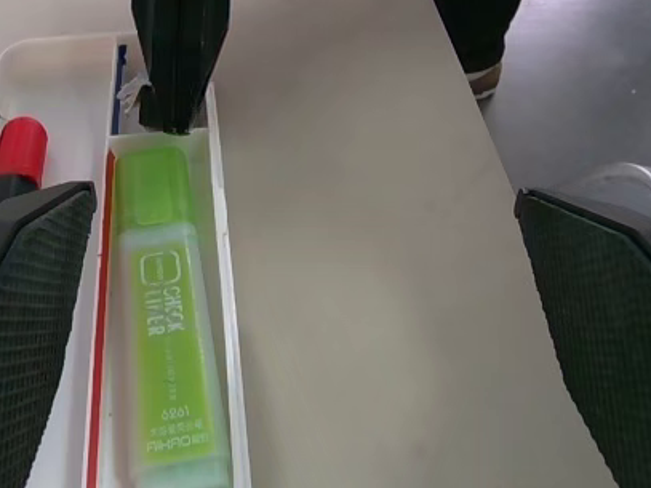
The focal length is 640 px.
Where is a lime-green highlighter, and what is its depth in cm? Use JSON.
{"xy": [178, 426], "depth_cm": 16.3}
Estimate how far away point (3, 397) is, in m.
0.07
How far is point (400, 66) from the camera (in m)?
0.27
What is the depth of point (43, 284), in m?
0.08
